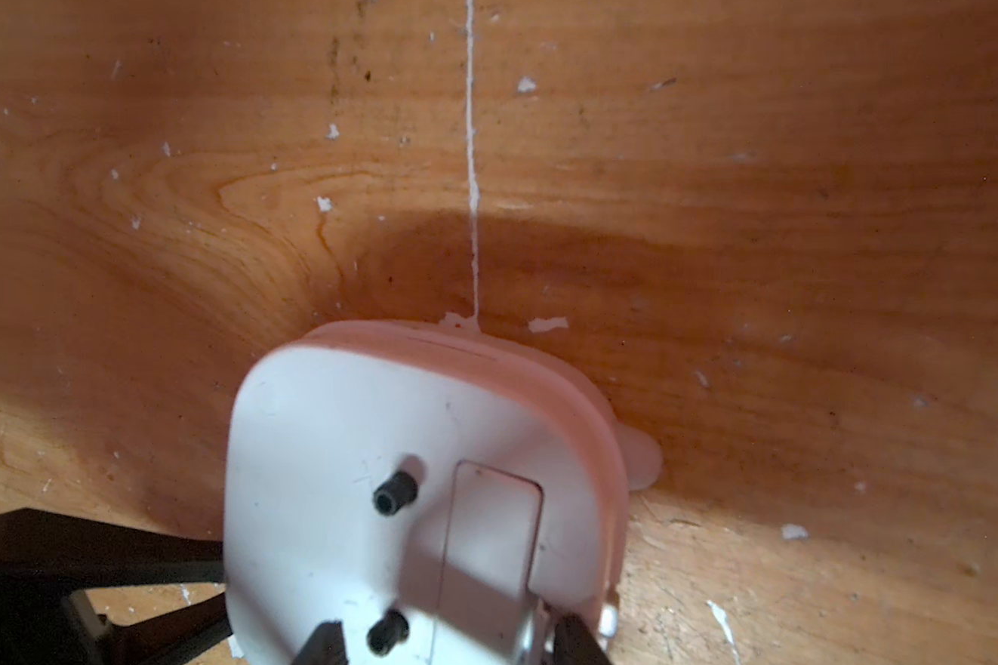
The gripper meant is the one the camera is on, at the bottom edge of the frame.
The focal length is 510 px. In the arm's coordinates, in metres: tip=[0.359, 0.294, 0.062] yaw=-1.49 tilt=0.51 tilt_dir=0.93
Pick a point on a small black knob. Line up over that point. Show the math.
Small black knob: at (394, 494)
Going straight down, the gripper lands at: (469, 626)
Offset right in the picture: about -0.014 m
Offset up in the picture: about 0.025 m
Picture right, in the arm's axes = (cos(yaw), sin(yaw)) = (cos(-1.49), sin(-1.49)) = (0.081, -0.997)
Picture up, in the arm's axes = (-sin(yaw), cos(yaw)) = (0.997, 0.081)
Move = offset right * picture right + offset up * picture up = -0.014 * (0.081, -0.997) + 0.025 * (0.997, 0.081) = (0.024, 0.016) m
Goal = tip + move = (0.359, 0.294) + (0.024, 0.016) = (0.383, 0.310) m
Distance to move = sqrt(0.024^2 + 0.016^2) = 0.029 m
Lined up to begin with (within 0.02 m)? 0.029 >= 0.02, so no
